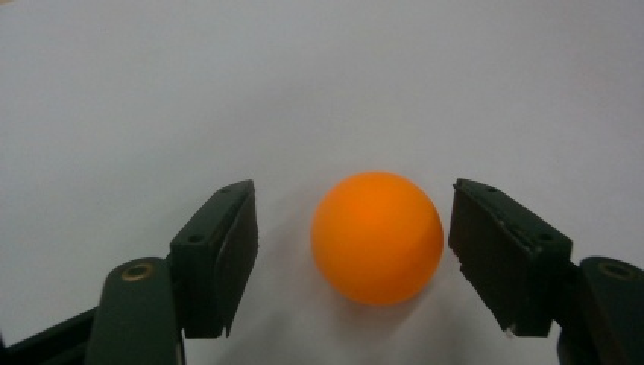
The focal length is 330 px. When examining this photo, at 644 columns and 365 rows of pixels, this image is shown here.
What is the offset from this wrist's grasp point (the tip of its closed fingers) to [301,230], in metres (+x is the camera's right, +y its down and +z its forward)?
(-0.017, 0.011, 0.011)

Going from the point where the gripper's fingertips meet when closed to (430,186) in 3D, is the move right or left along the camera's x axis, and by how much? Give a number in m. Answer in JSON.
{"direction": "right", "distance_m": 0.036}

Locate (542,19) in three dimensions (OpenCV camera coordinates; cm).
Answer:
(13.7, -10.1, 20.2)

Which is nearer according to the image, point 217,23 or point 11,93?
point 11,93

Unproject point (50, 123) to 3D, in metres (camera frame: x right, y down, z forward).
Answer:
(-0.120, -0.026, 0.144)

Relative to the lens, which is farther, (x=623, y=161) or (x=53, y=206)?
(x=623, y=161)

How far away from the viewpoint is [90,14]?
7.17 inches

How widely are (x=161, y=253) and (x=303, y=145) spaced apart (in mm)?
70

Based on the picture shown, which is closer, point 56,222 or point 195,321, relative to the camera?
point 195,321

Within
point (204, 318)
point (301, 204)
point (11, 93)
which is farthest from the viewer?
point (11, 93)

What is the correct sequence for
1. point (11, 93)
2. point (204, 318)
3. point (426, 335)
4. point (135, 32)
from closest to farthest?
point (204, 318), point (426, 335), point (11, 93), point (135, 32)

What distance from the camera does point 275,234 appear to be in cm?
12.4

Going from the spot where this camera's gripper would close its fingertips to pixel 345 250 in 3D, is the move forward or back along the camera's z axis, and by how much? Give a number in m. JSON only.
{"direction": "back", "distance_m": 0.024}

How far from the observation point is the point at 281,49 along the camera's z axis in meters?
0.176

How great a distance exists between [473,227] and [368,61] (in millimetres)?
119

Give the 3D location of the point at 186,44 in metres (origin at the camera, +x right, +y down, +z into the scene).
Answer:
(-0.072, -0.073, 0.174)

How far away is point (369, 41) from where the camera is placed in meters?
0.183

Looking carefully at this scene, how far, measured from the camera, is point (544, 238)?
65 mm

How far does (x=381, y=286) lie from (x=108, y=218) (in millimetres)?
104

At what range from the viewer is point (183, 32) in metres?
0.179

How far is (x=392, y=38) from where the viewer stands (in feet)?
0.607

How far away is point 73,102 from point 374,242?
0.152 m

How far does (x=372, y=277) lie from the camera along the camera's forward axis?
8.9cm

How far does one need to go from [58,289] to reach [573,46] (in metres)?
0.273

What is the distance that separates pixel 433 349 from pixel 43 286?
131mm

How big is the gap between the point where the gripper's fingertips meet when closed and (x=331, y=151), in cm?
3.8

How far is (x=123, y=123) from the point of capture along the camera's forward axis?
0.146 metres
